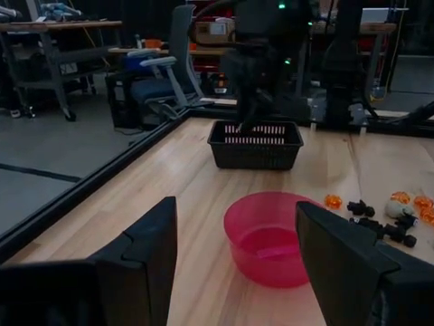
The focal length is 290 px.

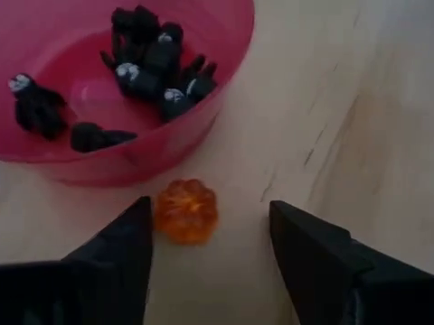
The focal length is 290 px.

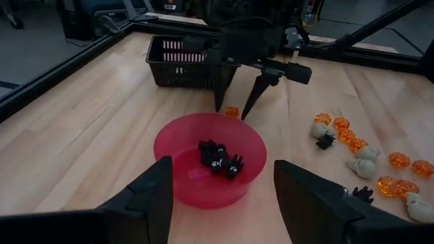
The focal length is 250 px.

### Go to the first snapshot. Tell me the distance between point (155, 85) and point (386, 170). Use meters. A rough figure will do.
About 2.17 metres.

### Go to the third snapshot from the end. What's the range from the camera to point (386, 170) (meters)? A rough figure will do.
About 0.49 metres.

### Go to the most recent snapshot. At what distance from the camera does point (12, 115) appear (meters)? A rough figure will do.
About 0.35 metres.

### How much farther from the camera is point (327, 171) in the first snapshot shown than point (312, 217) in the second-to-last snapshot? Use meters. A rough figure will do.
0.41 metres.

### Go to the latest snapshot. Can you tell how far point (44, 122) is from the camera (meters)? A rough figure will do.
About 0.34 metres.

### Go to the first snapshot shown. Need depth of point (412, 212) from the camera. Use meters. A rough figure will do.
About 0.37 metres.

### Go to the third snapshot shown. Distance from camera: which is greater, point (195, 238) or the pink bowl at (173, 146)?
The pink bowl at (173, 146).

